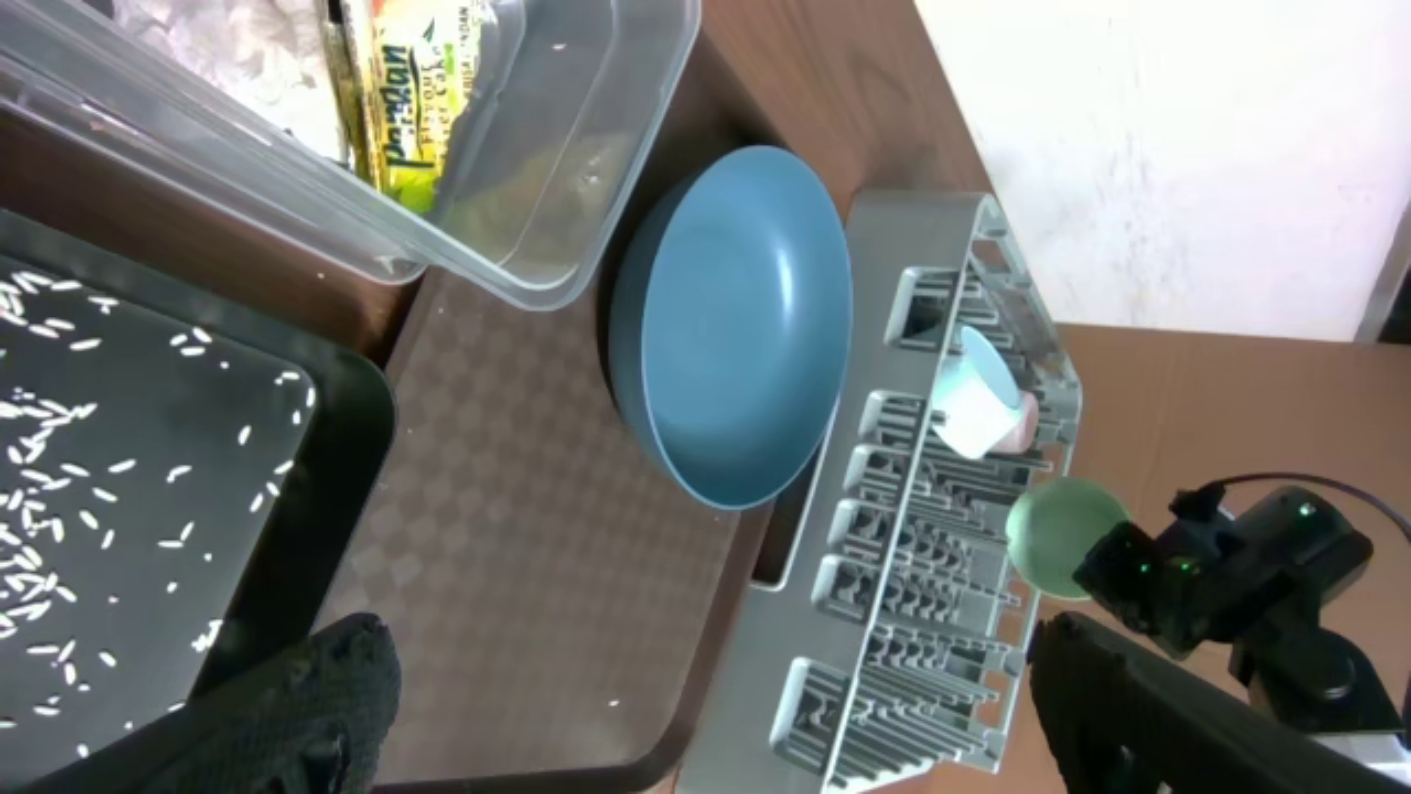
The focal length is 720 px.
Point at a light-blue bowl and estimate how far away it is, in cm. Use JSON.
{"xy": [733, 298], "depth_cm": 44.7}
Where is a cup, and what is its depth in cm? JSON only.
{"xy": [977, 400], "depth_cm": 55.7}
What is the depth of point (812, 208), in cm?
43.7
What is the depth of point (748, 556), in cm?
49.7
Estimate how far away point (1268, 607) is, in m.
0.461
